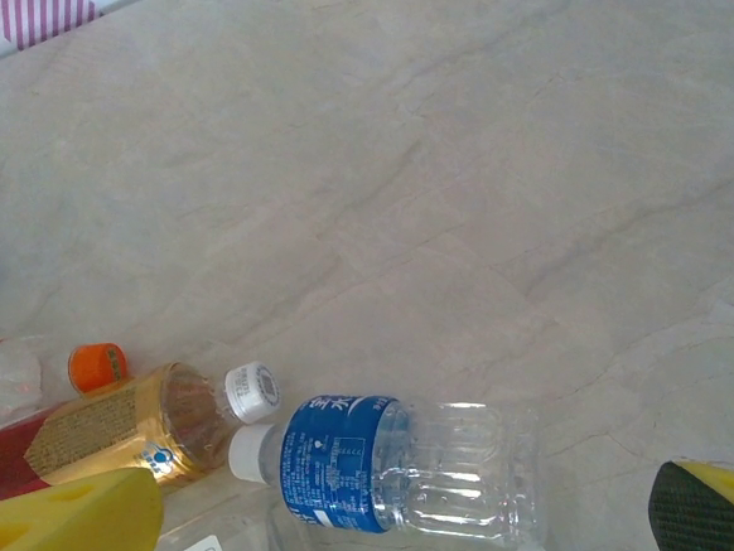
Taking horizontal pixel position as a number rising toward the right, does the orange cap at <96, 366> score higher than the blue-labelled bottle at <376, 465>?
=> No
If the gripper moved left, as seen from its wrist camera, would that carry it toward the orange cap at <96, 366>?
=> Yes
